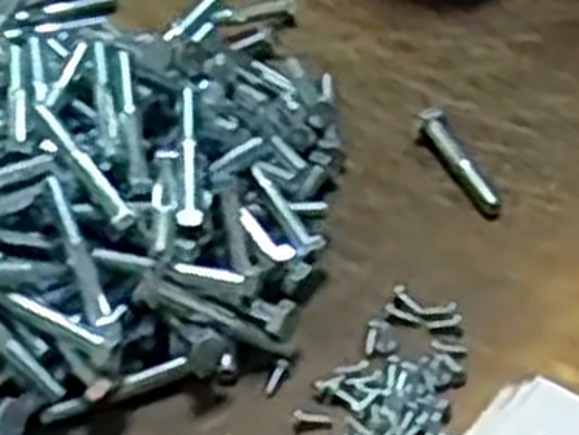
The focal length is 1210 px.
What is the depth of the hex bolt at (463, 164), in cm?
58.7
